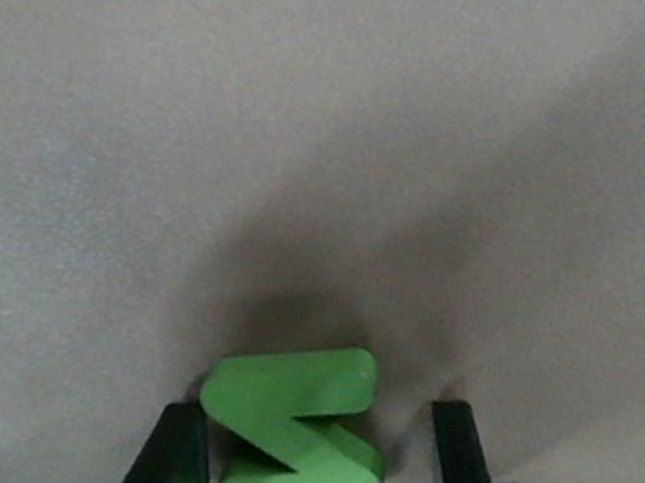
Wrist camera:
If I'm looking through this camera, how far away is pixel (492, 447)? roughly 6.5 inches
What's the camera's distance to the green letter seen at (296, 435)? roughly 6.1 inches
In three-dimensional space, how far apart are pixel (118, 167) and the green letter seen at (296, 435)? roughly 2.3 inches
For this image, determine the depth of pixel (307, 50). roughly 5.7 inches
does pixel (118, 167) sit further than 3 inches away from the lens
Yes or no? yes
